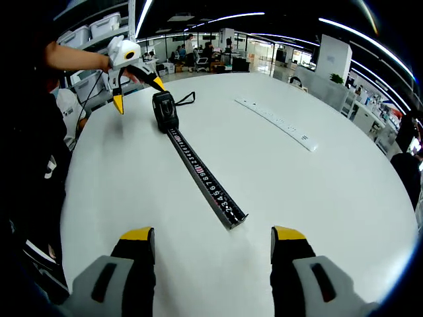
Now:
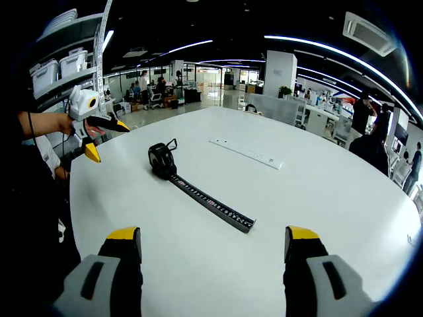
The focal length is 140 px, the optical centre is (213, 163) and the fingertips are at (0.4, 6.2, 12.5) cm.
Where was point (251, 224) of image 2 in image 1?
[240, 219]
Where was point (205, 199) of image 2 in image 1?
[193, 164]
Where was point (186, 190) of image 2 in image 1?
[178, 148]
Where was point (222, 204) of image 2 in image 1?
[212, 175]
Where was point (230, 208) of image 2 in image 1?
[220, 185]
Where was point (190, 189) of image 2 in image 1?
[182, 147]
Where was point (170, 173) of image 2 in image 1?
[170, 125]
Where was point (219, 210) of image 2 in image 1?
[204, 183]
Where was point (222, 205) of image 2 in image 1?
[211, 176]
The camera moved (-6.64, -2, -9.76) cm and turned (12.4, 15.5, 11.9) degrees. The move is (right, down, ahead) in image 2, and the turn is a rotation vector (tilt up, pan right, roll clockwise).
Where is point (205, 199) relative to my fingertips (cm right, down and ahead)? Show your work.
Match in image 1: (193, 164)
Lens distortion: small
With the camera's turn undone = (193, 164) rotated by (-12.4, -15.5, -11.9) degrees = (155, 205)
Parallax in x = 155 - 205 = -50 px
Pixels from centre = 155 - 213 = -58 px
Depth = (focal length · move right - pixels from centre · move ahead) / parallax = (140 · (-6.64) - (-58) · (-9.76)) / (-50) = (-929.6 - 566.08) / (-50) = -1495.68 / (-50) = 29.9 cm
Right of the camera ≈ -1.9 cm
Down from the camera ≈ 8.1 cm
Offset = (right, down, depth) - fingertips = (-1.9, 8.1, 29.9) - (0.4, 6.2, 12.5) = (-2.3, 1.9, 17.4) cm
If I closed now, would that point be between the fingertips? no
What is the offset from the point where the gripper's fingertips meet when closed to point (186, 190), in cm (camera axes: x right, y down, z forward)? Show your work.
Match in image 1: (178, 148)
Lens distortion: small
With the camera's turn undone = (178, 148) rotated by (-12.4, -15.5, -11.9) degrees = (134, 191)
Parallax in x = 134 - 186 = -52 px
Pixels from centre = 134 - 213 = -79 px
Depth = (focal length · move right - pixels from centre · move ahead) / parallax = (140 · (-6.64) - (-79) · (-9.76)) / (-52) = (-929.6 - 771.04) / (-52) = -1700.64 / (-52) = 32.7 cm
Right of the camera ≈ -6.5 cm
Down from the camera ≈ 6.6 cm
Offset = (right, down, depth) - fingertips = (-6.5, 6.6, 32.7) - (0.4, 6.2, 12.5) = (-6.9, 0.4, 20.2) cm
If I closed now, would that point be between the fingertips? no
